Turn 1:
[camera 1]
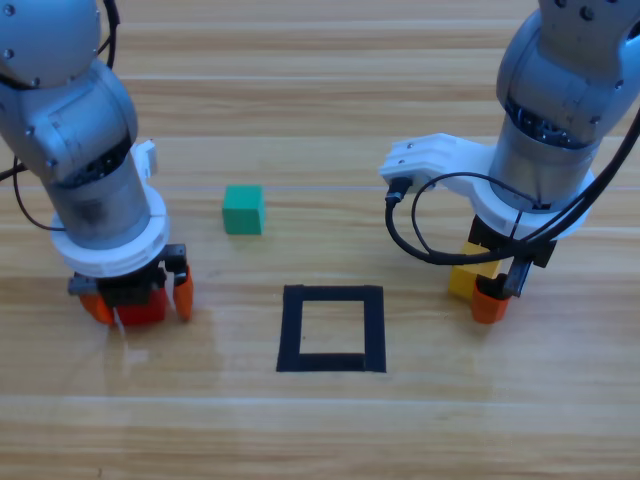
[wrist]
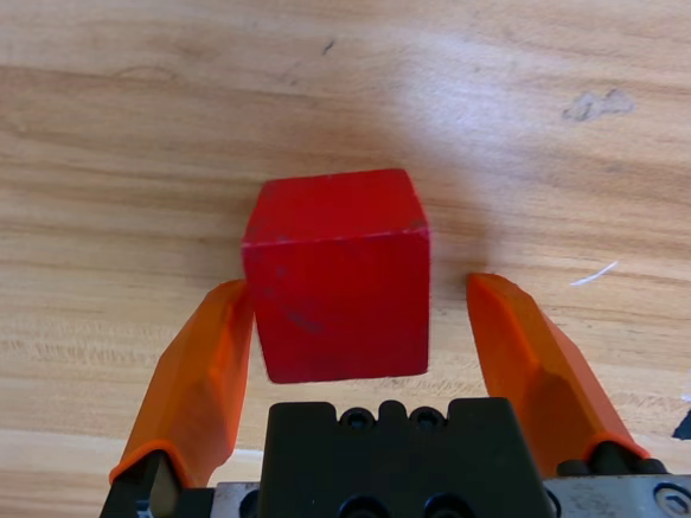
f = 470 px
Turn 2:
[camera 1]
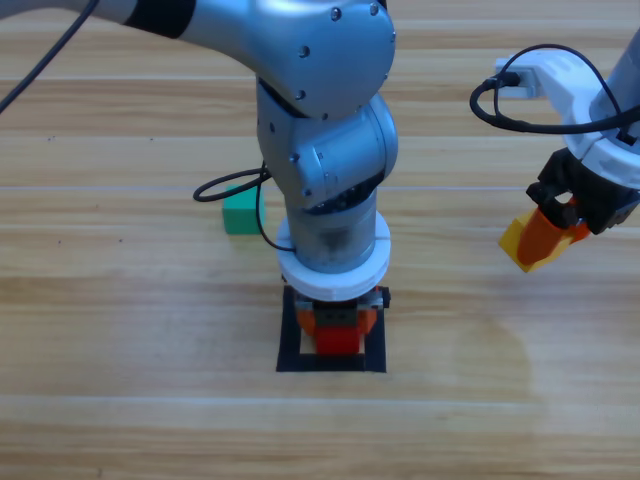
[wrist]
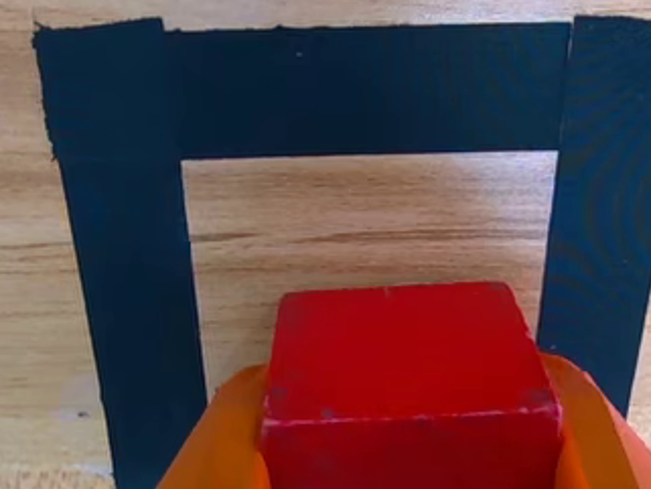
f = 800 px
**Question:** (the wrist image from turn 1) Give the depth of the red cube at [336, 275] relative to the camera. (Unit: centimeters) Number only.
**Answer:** 10.0

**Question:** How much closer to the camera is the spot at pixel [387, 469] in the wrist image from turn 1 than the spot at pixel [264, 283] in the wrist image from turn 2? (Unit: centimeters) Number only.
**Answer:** 7.4

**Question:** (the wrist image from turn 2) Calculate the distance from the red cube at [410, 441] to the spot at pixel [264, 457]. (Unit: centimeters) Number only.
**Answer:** 2.0

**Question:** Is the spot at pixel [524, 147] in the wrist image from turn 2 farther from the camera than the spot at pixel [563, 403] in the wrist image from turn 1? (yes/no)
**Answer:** yes

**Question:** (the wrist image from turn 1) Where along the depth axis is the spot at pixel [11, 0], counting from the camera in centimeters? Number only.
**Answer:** 10.9

